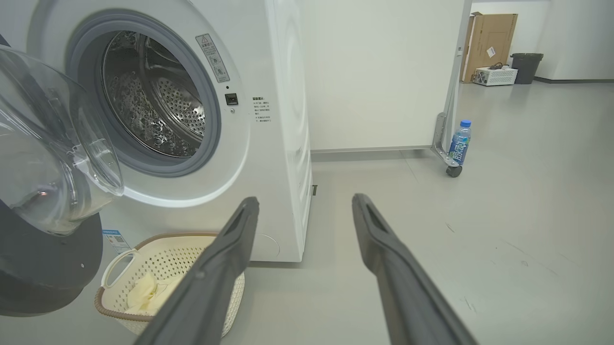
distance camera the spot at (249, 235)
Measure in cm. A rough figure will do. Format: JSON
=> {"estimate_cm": 9}
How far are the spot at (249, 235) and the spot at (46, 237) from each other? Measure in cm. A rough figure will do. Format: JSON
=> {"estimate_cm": 39}
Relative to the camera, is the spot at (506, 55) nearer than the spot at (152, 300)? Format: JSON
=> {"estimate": false}
